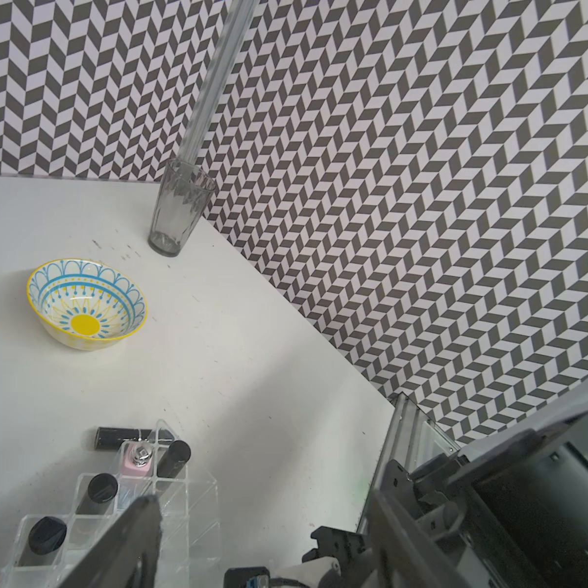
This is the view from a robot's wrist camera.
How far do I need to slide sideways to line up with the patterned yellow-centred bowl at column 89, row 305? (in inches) Left: 8.0 inches.
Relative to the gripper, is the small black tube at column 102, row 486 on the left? Yep.
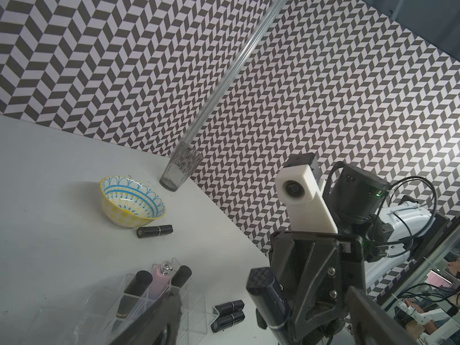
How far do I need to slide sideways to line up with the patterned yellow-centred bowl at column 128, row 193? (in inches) Left: 10.8 inches.
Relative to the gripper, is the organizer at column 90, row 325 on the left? Yep.
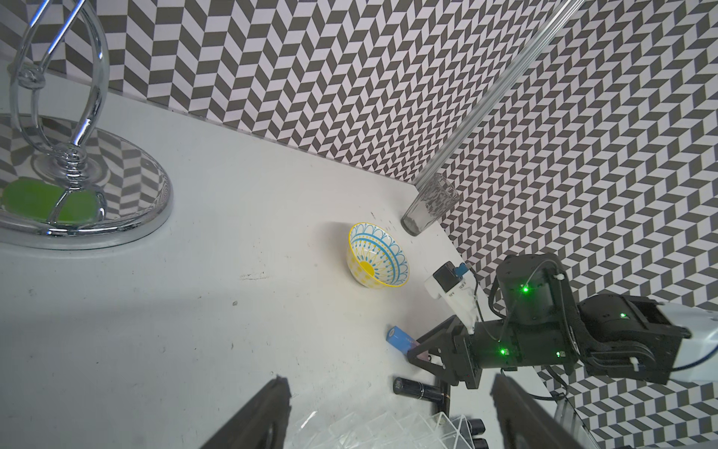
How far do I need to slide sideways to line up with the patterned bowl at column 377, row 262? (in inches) Left: 0.2 inches.
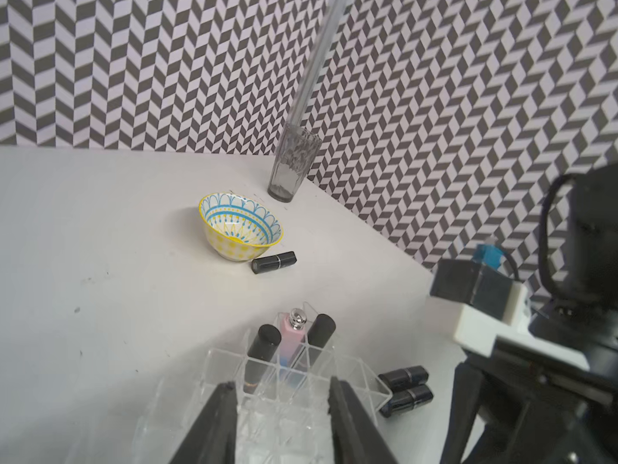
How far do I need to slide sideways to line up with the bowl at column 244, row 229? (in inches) Left: 1.6 inches.
